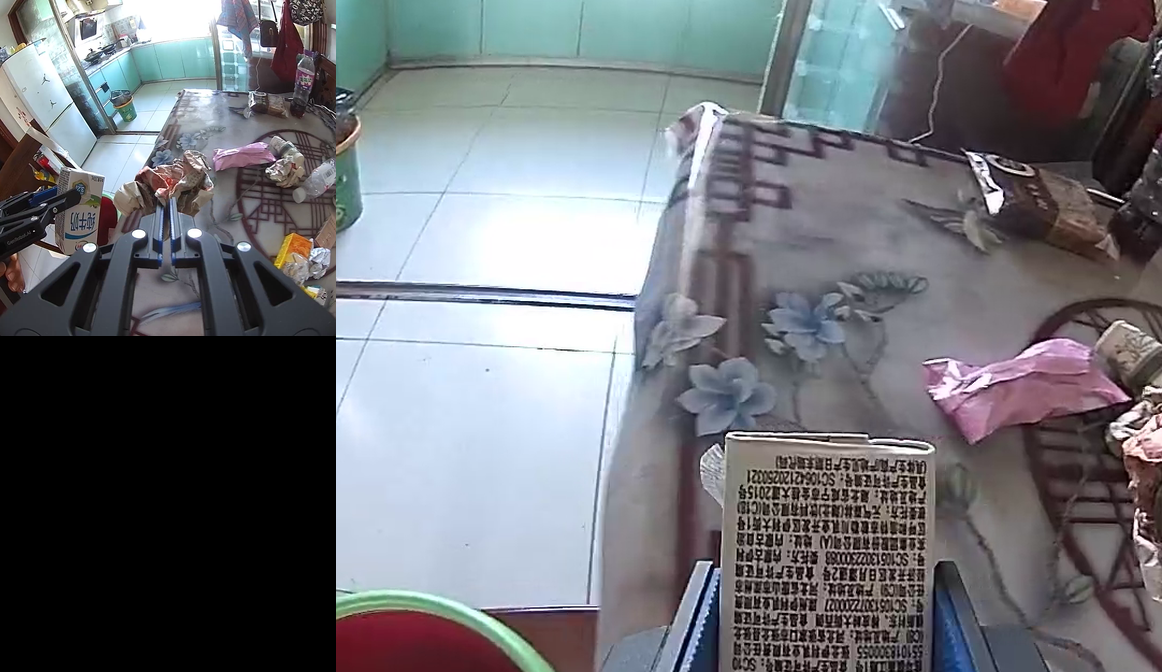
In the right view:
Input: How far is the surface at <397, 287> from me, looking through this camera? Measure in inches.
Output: That's 57.5 in.
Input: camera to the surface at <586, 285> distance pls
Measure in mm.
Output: Roughly 1556 mm from the viewpoint.
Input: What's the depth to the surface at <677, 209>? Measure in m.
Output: Maybe 0.538 m.
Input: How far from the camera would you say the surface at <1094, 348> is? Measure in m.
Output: It's about 0.472 m away.
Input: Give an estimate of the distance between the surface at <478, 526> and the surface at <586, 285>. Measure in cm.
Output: 66.5 cm or so.
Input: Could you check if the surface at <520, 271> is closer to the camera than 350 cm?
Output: yes
